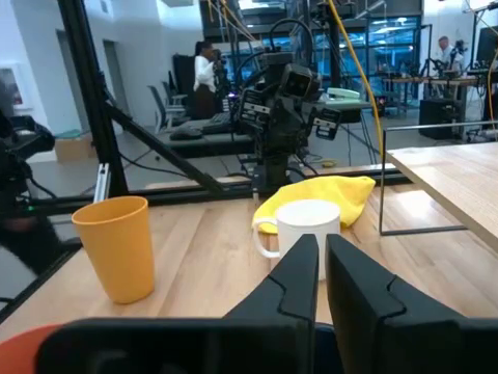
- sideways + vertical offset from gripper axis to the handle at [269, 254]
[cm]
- 4.4cm to the left, 20.9cm down
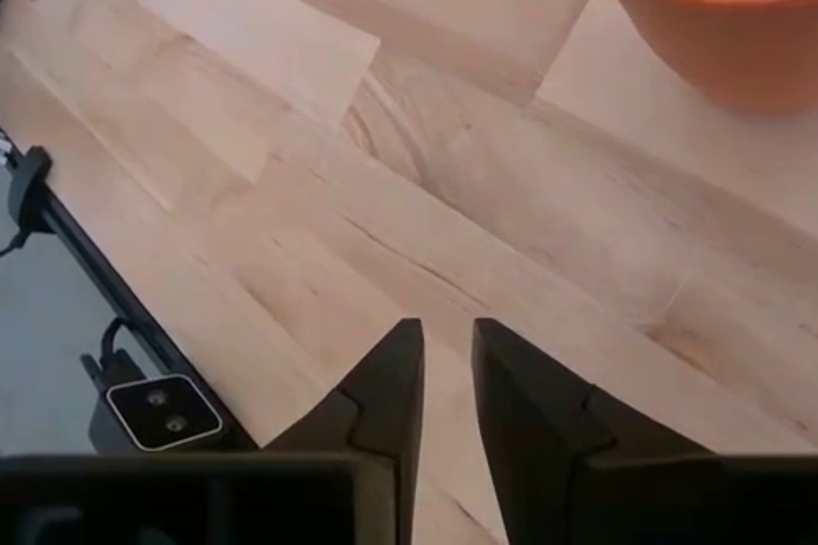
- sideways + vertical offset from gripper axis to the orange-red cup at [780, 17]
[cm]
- 4.7cm to the right, 5.9cm up
